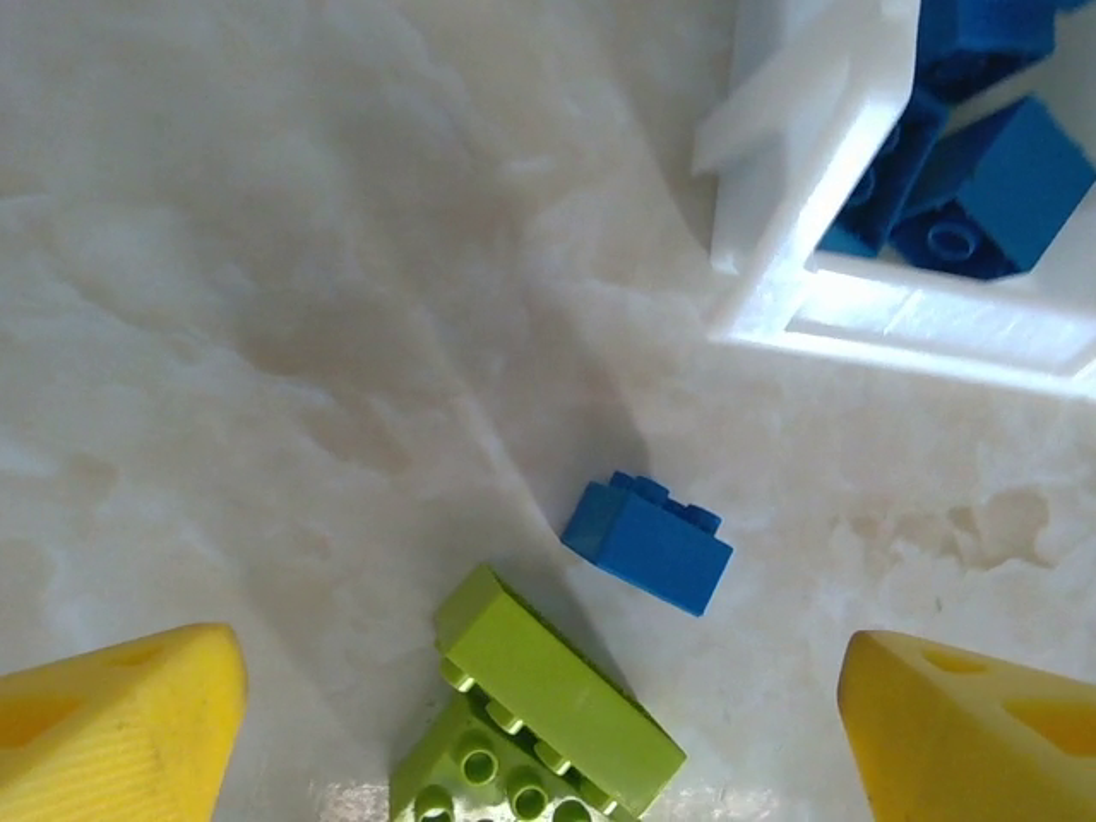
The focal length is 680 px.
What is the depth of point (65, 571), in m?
0.16
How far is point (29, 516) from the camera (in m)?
0.16
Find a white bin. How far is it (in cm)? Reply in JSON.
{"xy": [824, 67], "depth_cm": 13.8}
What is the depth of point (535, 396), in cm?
18.7
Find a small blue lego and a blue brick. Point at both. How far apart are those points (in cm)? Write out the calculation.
Small blue lego: at (653, 540), depth ≈ 16.1 cm
Blue brick: at (1002, 184), depth ≈ 17.9 cm
Difference in the image plane ≈ 13.4 cm
Depth difference = 17.9 - 16.1 = 1.8 cm
Total distance = √(difference in the image plane² + depth difference²) = √(13.4² + 1.8²) = 13.5 cm
